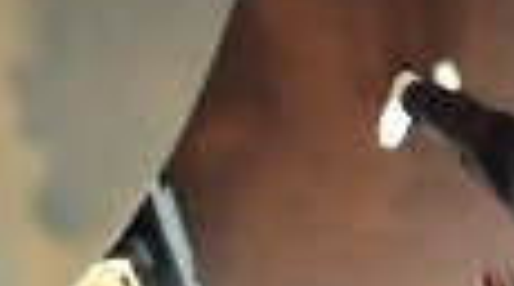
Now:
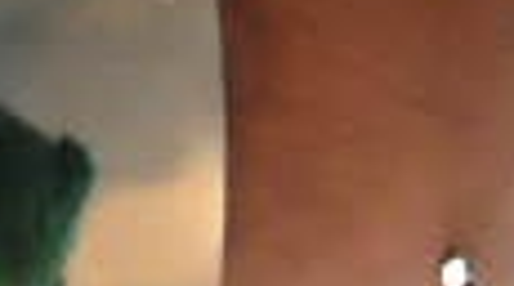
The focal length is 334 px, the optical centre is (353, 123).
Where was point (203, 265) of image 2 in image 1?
out of view
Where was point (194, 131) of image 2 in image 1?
out of view
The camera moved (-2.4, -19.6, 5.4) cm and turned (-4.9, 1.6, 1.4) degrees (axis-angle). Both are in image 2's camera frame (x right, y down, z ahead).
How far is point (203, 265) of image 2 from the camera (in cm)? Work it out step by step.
Same point in image 1: out of view, so can't triangulate
Depth ≈ 15.6 cm
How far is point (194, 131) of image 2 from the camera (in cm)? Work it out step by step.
Same point in image 1: out of view, so can't triangulate
Depth ≈ 13.8 cm
